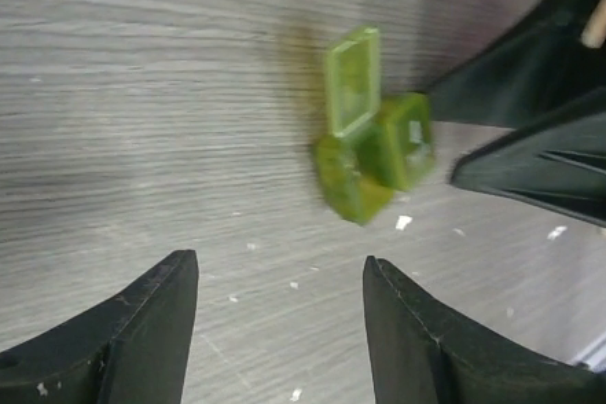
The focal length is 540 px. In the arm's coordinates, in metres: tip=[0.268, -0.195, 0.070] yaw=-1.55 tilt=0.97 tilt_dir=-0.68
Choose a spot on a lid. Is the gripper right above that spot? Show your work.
Lid: at (355, 57)
Where the gripper would land: (165, 225)
Gap right in the picture ≈ 0.066 m
Gap up in the picture ≈ 0.061 m
Picture right, in the arm's axes = (cos(yaw), sin(yaw)) = (cos(-1.55), sin(-1.55)) = (0.021, -1.000)
Picture up, in the arm's axes = (-sin(yaw), cos(yaw)) = (1.000, 0.021)
Move = gap right * picture right + gap up * picture up = 0.066 * (0.021, -1.000) + 0.061 * (1.000, 0.021) = (0.062, -0.065) m
Goal = tip + move = (0.268, -0.195) + (0.062, -0.065) = (0.330, -0.260) m
Length of the move = sqrt(0.062^2 + (-0.065)^2) = 0.090 m
Lined up (within 0.02 m)? 0.090 >= 0.02, so no
